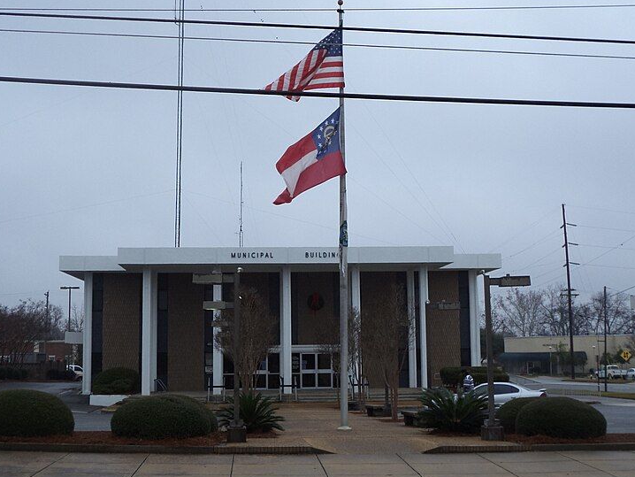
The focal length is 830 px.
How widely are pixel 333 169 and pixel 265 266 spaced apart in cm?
2544

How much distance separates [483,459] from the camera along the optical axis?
16.5 meters

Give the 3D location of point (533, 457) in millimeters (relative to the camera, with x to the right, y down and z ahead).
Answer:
(4339, 4402, 16748)

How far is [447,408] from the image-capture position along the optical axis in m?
20.2

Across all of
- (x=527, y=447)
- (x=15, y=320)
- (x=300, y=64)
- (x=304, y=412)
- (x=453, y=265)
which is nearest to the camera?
(x=527, y=447)

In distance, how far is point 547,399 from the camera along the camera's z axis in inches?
756

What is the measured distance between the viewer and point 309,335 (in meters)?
50.6

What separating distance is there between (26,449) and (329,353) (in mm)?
29311

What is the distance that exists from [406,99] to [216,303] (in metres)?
6.75

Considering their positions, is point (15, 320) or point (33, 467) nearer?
point (33, 467)

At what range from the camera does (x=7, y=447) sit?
651 inches

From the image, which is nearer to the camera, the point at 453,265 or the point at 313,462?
the point at 313,462

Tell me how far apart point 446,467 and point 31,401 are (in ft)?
28.5

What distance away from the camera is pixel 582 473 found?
15010 mm

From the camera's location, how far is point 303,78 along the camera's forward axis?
21.5 metres

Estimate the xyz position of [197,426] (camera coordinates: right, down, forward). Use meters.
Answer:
(-2.58, 4.04, 17.84)

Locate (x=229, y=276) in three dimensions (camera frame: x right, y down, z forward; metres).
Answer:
(-2.08, 0.90, 19.57)

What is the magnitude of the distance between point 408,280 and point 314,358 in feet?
24.4

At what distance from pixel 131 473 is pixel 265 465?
258cm

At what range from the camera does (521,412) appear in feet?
62.3

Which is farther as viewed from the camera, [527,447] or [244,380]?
[244,380]

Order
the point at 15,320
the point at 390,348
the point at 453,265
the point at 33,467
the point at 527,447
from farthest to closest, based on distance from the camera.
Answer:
1. the point at 15,320
2. the point at 453,265
3. the point at 390,348
4. the point at 527,447
5. the point at 33,467

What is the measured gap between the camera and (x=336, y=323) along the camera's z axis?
4372 centimetres
